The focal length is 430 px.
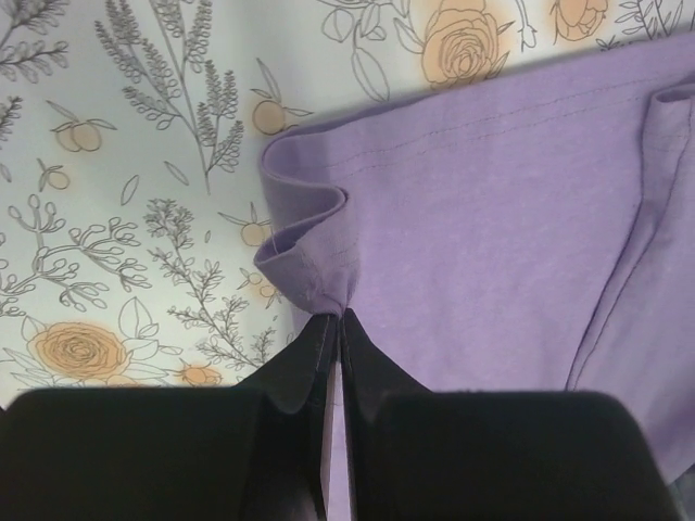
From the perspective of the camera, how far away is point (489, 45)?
5.42 inches

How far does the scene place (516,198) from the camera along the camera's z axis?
175 mm

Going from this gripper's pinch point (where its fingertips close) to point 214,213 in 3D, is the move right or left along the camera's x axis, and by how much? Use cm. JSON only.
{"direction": "left", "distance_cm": 4.6}

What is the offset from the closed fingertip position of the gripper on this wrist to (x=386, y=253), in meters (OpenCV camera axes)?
(0.022, -0.023, 0.034)

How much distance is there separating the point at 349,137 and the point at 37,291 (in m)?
0.14

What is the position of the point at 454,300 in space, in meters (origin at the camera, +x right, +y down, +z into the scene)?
(0.056, 0.017, 0.206)

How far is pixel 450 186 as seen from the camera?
16.8 cm

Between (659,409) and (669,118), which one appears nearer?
(669,118)

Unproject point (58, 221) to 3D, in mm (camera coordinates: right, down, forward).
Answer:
(-103, -16, 155)

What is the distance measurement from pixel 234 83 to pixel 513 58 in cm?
9.3

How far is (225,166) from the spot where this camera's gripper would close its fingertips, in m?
0.07

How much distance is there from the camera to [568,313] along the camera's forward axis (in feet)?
0.72

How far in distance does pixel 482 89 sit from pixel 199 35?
93 millimetres

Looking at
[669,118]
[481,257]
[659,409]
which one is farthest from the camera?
[659,409]

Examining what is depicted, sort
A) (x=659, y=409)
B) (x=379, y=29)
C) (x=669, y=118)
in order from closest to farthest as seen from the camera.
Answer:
(x=379, y=29) < (x=669, y=118) < (x=659, y=409)

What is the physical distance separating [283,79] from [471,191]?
0.09m

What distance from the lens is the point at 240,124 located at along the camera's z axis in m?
0.14

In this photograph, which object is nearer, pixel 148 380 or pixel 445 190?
pixel 445 190

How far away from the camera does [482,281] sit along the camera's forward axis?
0.20m

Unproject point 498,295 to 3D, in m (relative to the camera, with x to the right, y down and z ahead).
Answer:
(0.079, 0.015, 0.209)

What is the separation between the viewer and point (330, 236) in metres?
0.13

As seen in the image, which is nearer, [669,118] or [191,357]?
[669,118]

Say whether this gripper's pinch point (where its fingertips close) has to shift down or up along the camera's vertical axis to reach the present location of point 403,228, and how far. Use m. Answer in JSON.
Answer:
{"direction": "up", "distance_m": 0.033}

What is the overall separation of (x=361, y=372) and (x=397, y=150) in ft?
0.32

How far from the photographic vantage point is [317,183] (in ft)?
0.47

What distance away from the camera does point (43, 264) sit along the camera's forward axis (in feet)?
0.54
